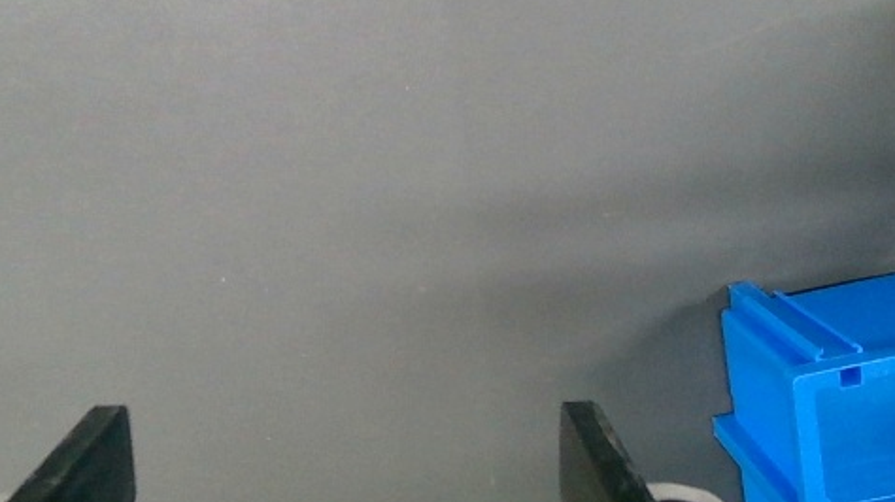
<question>How far laterally do the gripper fingers have to travel to be aligned with the blue bin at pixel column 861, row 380?
A: right by 30.0 cm B: left by 30.0 cm</question>
<answer>A</answer>
<question>How much farther forward along the tool axis is the blue bin than the fingertips?
A: 13.3 cm B: 19.3 cm C: 28.0 cm</question>
<answer>C</answer>
